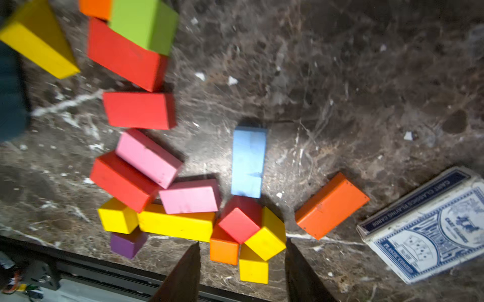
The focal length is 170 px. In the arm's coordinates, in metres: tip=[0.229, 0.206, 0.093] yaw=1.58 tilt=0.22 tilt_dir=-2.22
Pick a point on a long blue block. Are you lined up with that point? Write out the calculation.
Long blue block: pixel (249, 137)
Going straight down, the gripper lands at: (253, 188)
Error right in the image ≈ -0.005 m
Error up in the image ≈ 0.045 m
Image right, in the arm's axes = (cos(yaw), sin(yaw)) = (cos(1.58), sin(1.58)) = (-0.009, 1.000)
Image up, in the arm's axes = (-sin(yaw), cos(yaw)) = (-1.000, -0.009)
Move = error right · image right + error up · image up = -0.005 · (-0.009, 1.000) + 0.045 · (-1.000, -0.009) = (-0.045, -0.005) m
Target = tip + move = (0.229, 0.206) + (-0.045, -0.005) = (0.184, 0.201) m
Distance to move = √((-0.045)² + (-0.005)²) = 0.045 m
Lined up (within 0.02 m)? 0.045 ≥ 0.02, so no
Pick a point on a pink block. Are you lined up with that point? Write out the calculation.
Pink block: pixel (138, 150)
Going straight down, the gripper lands at: (253, 188)
Error right in the image ≈ -0.112 m
Error up in the image ≈ 0.029 m
Image right, in the arm's axes = (cos(yaw), sin(yaw)) = (cos(1.58), sin(1.58)) = (-0.009, 1.000)
Image up, in the arm's axes = (-sin(yaw), cos(yaw)) = (-1.000, -0.009)
Move = error right · image right + error up · image up = -0.112 · (-0.009, 1.000) + 0.029 · (-1.000, -0.009) = (-0.028, -0.112) m
Target = tip + move = (0.229, 0.206) + (-0.028, -0.112) = (0.201, 0.094) m
Distance to move = √((-0.028)² + (-0.112)²) = 0.115 m
Lined up (within 0.02 m)? 0.115 ≥ 0.02, so no
